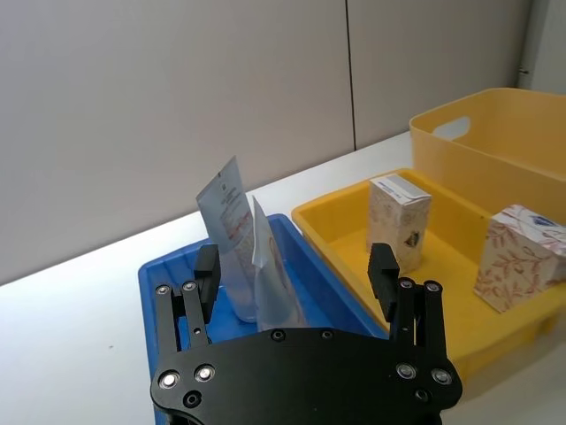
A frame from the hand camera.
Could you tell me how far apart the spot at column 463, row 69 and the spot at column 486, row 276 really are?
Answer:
Looks like 22.7 in.
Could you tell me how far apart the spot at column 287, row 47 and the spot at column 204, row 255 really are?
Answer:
Looks like 17.7 in.
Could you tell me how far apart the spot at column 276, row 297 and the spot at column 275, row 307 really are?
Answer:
Looks like 0.3 in.
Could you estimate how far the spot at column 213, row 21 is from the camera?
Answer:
17.9 in, roughly.
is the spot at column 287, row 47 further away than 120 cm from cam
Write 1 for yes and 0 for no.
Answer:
0
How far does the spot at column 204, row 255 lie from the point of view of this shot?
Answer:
It's about 6.7 in away.
